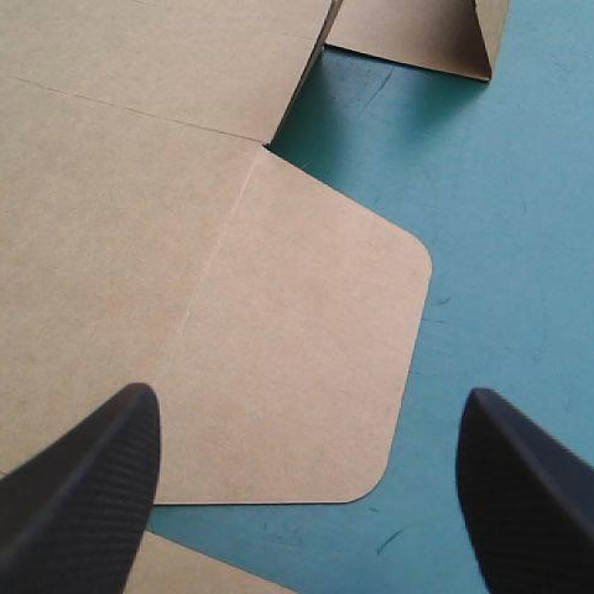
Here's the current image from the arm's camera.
Query: Where in the image can you see the box? If it isn't there, say None.
Result: (292, 359)
